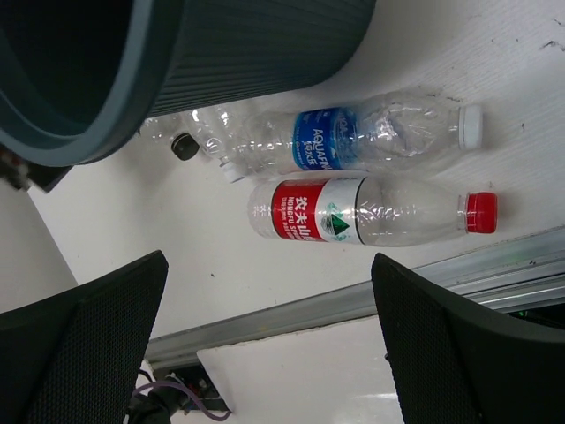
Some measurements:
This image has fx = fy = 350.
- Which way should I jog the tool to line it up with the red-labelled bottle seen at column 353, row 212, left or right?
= right
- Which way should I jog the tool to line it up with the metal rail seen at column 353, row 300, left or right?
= right
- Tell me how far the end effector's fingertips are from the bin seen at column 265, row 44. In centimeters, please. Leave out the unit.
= 11.3
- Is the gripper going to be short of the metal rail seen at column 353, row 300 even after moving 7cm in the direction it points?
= yes
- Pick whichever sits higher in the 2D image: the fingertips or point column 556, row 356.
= the fingertips
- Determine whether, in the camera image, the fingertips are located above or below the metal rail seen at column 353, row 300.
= above
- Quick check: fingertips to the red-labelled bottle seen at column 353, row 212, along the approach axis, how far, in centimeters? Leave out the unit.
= 10.8
